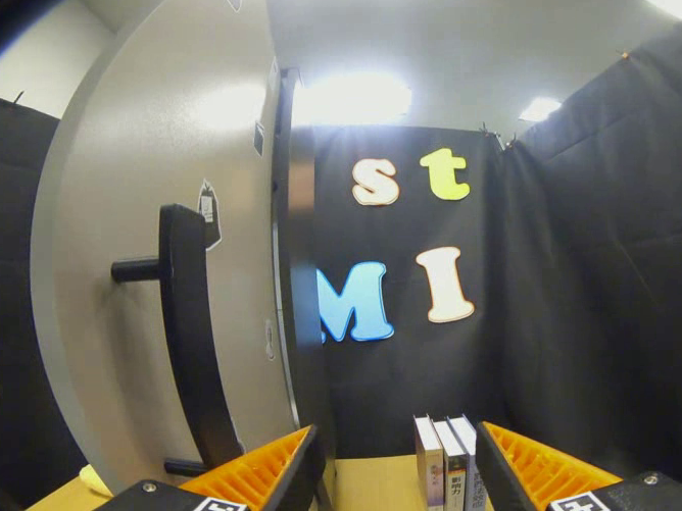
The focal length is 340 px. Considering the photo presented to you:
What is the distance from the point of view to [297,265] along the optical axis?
0.481 meters

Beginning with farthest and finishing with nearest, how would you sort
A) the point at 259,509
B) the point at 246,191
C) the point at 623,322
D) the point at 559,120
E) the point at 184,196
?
the point at 559,120 > the point at 623,322 > the point at 246,191 > the point at 184,196 > the point at 259,509

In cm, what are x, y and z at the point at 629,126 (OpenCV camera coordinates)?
(75.2, -43.9, 56.1)

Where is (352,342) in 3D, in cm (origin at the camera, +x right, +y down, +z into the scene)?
(3.1, 29.9, 96.6)

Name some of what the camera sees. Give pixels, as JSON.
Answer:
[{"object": "black bar handle", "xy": [188, 338]}]

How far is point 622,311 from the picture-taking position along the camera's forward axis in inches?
23.33

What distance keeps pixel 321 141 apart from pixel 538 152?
90.2cm

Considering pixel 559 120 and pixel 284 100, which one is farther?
pixel 559 120

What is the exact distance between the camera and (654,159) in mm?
488

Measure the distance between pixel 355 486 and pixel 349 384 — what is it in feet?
1.221

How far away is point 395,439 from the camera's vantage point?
0.837 meters

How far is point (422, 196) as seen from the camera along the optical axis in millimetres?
1226

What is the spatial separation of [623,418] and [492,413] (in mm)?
439

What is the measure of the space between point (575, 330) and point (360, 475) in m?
0.749

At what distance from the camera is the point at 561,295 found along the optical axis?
2.691ft

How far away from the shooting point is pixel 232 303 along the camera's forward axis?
0.278 meters

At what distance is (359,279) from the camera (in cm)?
105.7

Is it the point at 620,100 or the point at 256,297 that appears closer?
the point at 256,297
